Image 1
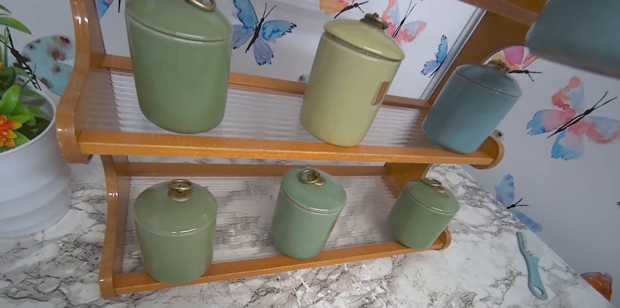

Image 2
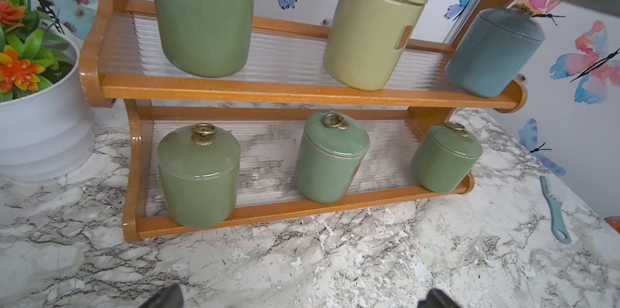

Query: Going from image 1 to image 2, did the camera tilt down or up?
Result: Down.
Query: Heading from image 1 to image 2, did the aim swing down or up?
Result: Down.
